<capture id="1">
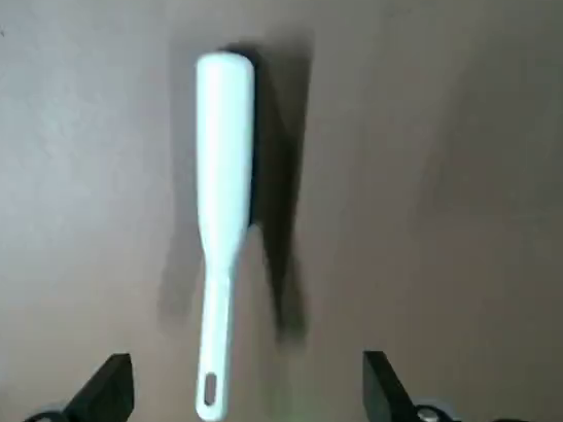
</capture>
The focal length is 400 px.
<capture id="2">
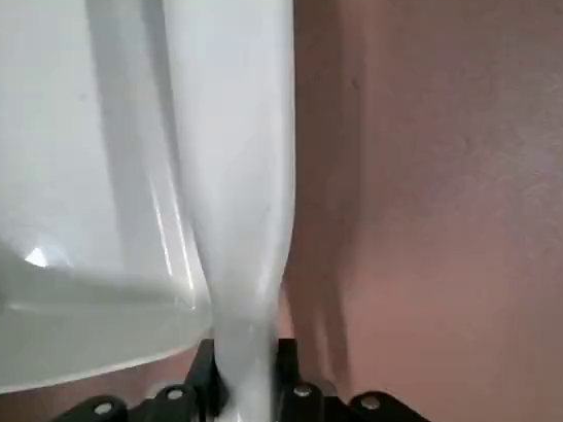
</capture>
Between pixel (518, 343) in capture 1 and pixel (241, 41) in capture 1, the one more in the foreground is pixel (241, 41) in capture 1.
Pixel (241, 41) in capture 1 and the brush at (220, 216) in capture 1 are 13.4 cm apart.
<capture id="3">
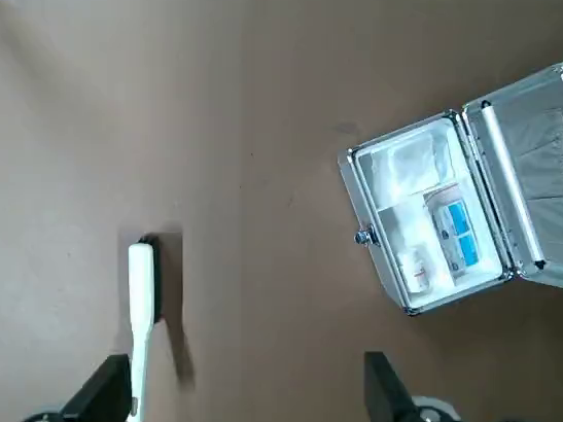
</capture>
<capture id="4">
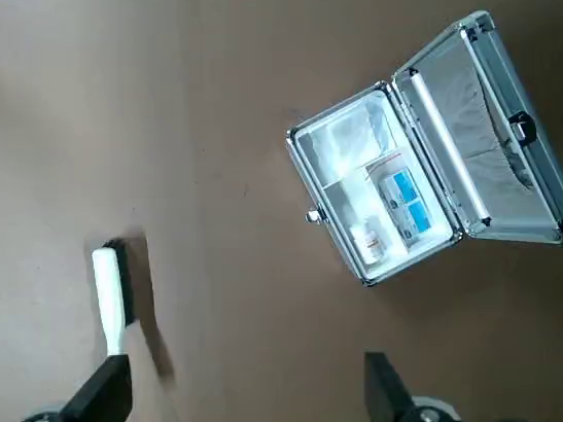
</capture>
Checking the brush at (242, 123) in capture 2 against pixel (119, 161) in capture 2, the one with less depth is the brush at (242, 123) in capture 2.
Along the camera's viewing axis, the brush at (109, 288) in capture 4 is 63.6 cm out.
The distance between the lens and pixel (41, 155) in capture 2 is 20.1 cm.
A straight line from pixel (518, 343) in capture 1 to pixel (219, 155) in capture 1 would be 32.9 cm long.
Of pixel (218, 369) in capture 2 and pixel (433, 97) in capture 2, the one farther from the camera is pixel (433, 97) in capture 2.
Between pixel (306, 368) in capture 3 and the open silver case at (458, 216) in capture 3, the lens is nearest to the open silver case at (458, 216) in capture 3.
